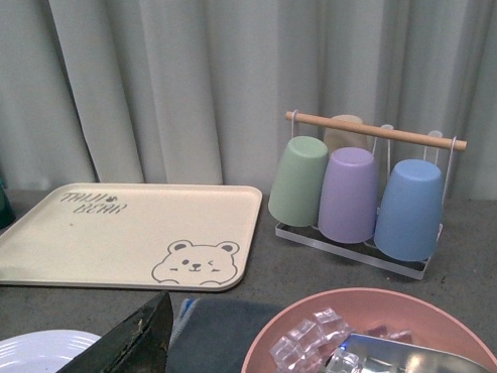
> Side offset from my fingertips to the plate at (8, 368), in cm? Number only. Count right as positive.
-28.9
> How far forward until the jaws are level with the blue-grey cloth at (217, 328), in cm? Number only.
24.5
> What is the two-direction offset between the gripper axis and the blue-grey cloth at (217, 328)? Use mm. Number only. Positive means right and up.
(-95, -266)
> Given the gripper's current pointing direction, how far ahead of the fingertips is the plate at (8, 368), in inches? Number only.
7.2
